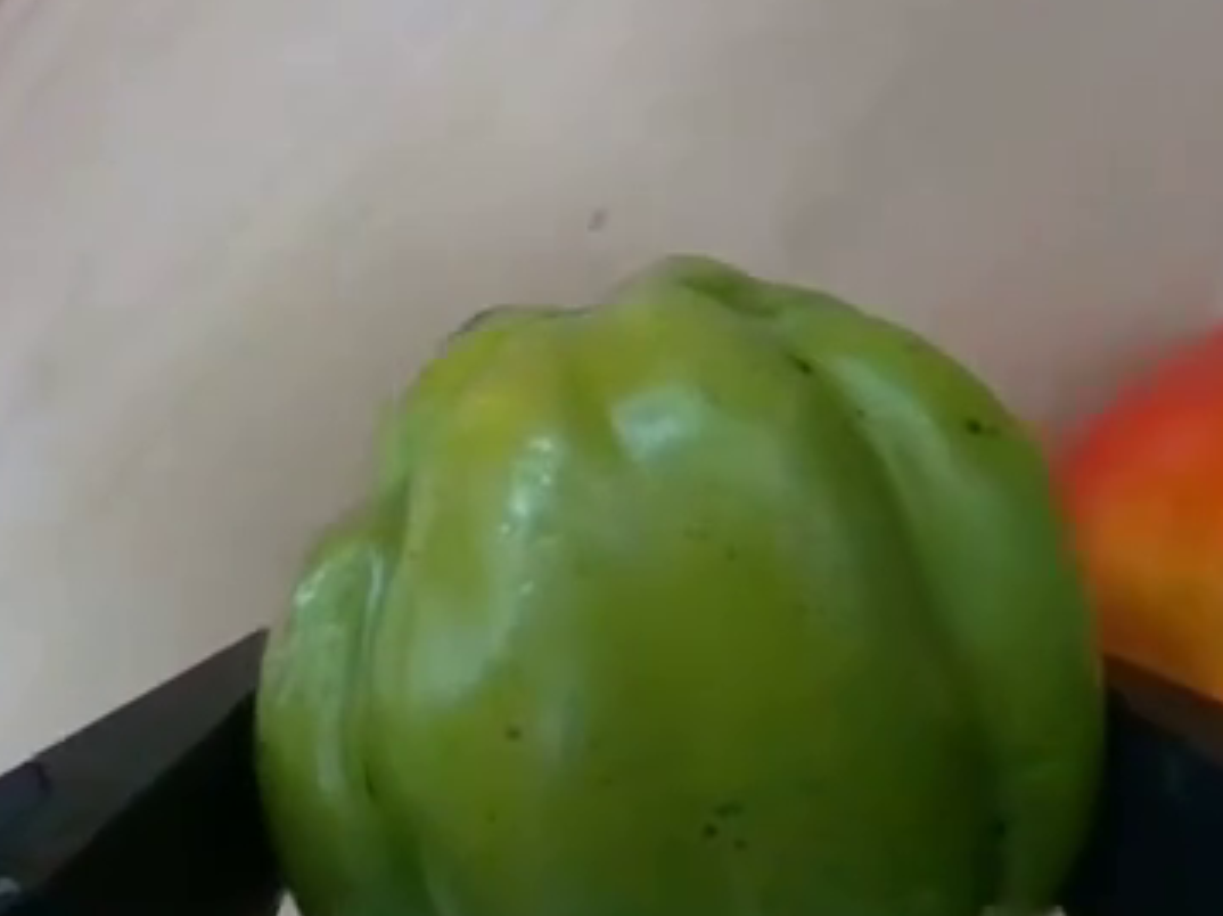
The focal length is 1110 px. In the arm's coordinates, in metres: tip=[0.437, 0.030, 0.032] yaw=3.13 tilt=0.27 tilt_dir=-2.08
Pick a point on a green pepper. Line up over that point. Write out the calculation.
Green pepper: pixel (681, 688)
Going straight down, the gripper lands at: (668, 686)
Error right in the picture ≈ -0.007 m
Error up in the picture ≈ 0.011 m
Picture right, in the arm's axes = (cos(yaw), sin(yaw)) = (cos(3.13), sin(3.13)) = (-1.000, 0.012)
Picture up, in the arm's axes = (-sin(yaw), cos(yaw)) = (-0.012, -1.000)
Move = error right × picture right + error up × picture up = -0.007 × (-1.000, 0.012) + 0.011 × (-0.012, -1.000) = (0.007, -0.011) m
Goal = tip + move = (0.437, 0.030) + (0.007, -0.011) = (0.444, 0.019) m
Distance to move = √(0.007² + (-0.011)²) = 0.013 m
Lined up to begin with (within 0.02 m)? 0.013 < 0.02, so yes
